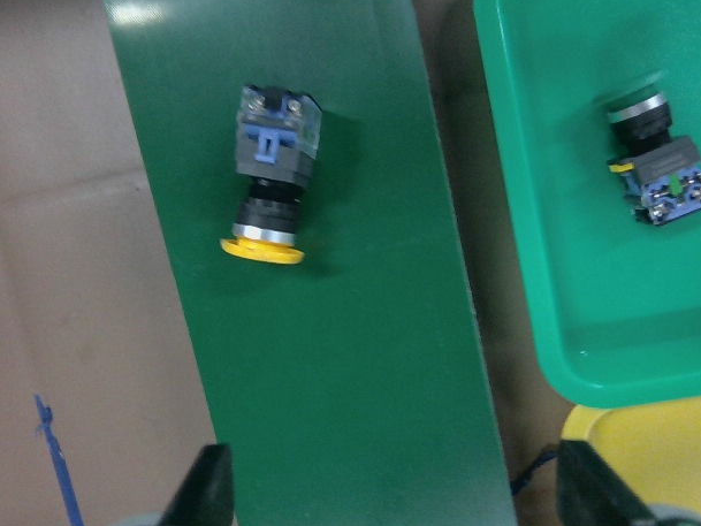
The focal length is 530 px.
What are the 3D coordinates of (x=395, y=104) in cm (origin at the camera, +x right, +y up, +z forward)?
(2.1, 7.5, 25.1)

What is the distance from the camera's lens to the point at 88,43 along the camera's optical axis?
0.341 meters

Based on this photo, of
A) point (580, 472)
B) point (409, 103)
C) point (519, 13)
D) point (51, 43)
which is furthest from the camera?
point (51, 43)

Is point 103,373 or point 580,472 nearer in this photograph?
point 580,472

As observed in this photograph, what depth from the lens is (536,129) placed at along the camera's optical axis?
0.310m

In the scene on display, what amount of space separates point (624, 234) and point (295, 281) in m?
0.197

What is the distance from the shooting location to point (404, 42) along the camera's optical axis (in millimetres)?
246

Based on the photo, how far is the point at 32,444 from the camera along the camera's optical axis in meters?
0.391

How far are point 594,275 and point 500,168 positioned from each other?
86 millimetres

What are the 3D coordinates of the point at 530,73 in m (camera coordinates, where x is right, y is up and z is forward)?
(0.104, 0.110, 0.306)

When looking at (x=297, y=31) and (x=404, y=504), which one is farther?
(x=404, y=504)

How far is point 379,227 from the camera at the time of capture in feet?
0.854

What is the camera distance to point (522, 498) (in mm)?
347

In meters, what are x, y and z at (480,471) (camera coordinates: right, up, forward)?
(0.066, -0.106, 0.272)

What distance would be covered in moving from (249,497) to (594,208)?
0.256 metres

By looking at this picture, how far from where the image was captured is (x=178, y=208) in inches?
10.73

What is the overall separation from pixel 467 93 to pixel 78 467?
1.223ft

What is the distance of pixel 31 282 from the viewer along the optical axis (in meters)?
0.372

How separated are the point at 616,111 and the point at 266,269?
20.5cm

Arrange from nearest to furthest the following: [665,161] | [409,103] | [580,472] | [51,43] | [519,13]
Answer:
[580,472] < [409,103] < [665,161] < [519,13] < [51,43]

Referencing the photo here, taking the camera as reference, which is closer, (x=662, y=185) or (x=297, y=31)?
(x=297, y=31)

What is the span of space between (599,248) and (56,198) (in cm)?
35.1

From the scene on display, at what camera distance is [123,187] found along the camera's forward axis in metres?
0.352
